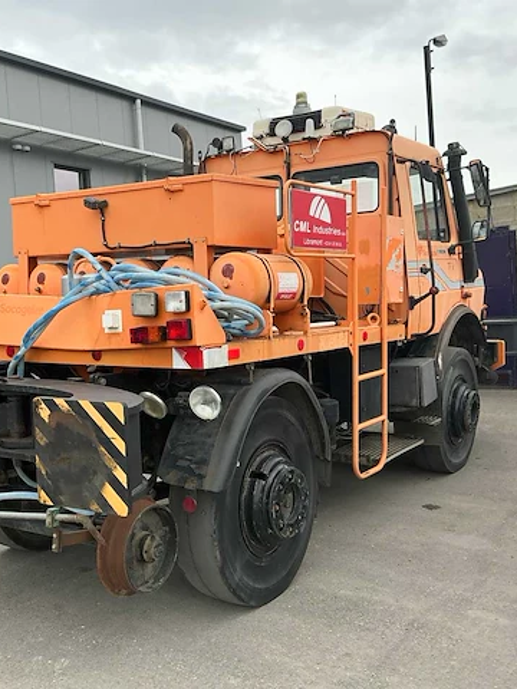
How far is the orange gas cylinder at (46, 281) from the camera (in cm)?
415.2
